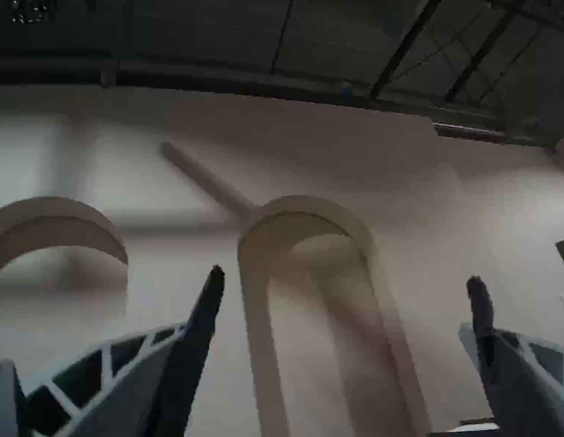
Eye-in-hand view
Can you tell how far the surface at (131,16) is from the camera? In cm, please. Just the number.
331.9

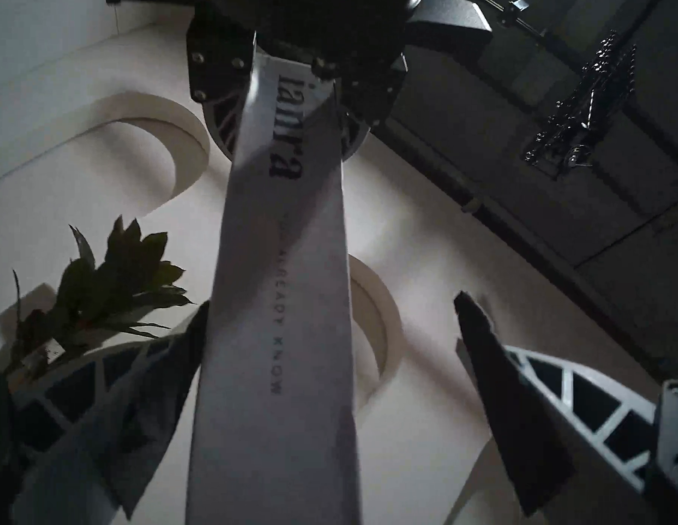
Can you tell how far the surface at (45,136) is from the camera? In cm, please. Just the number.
165.6

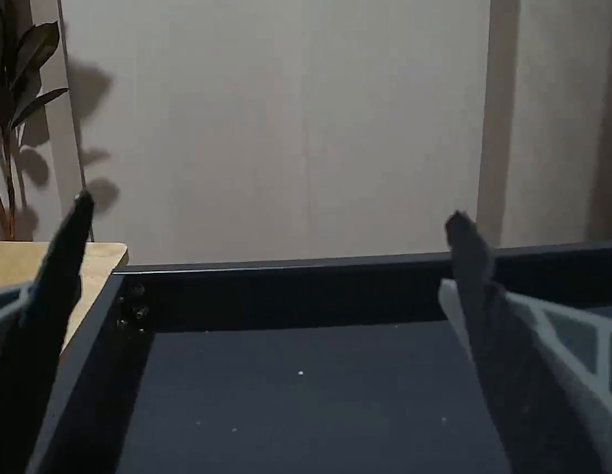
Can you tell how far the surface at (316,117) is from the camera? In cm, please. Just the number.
150.8

